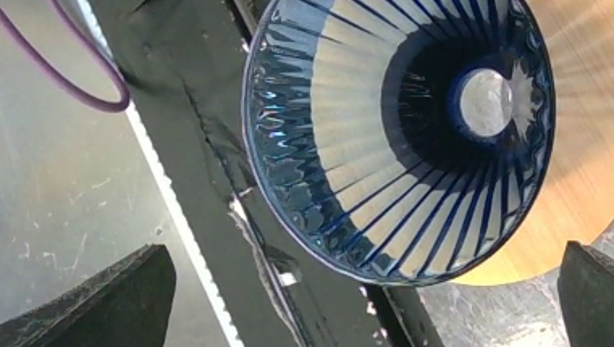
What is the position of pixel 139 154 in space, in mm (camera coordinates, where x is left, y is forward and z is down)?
(124, 540, -15)

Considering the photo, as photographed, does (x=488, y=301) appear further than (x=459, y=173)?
Yes

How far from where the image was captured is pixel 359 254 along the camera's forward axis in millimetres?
204

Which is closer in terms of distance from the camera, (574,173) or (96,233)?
(574,173)

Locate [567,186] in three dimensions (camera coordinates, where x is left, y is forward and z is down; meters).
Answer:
(-0.080, 0.206, 0.004)

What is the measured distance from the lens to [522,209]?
18.0 centimetres

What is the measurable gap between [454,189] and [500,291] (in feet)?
0.58

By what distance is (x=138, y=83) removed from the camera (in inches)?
20.89

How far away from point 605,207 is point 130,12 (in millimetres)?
410

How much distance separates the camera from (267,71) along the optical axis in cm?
21.8

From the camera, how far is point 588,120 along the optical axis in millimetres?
201

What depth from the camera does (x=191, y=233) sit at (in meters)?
0.52

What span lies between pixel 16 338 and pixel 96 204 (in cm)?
49.8

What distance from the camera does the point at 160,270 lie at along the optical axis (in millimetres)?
144

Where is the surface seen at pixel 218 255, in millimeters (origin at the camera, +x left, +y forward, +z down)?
(61, 500, 58)

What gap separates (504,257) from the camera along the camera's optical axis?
0.22 m

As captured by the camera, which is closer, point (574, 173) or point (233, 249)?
point (574, 173)

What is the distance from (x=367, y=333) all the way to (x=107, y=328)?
1.097 ft

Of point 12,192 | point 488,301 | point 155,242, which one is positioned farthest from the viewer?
point 12,192

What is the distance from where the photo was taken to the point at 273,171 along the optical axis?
21.8 cm

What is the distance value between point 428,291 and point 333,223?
20.5 cm

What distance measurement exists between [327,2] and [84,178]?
0.42 m

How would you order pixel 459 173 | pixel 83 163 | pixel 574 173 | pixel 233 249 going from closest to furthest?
1. pixel 574 173
2. pixel 459 173
3. pixel 233 249
4. pixel 83 163
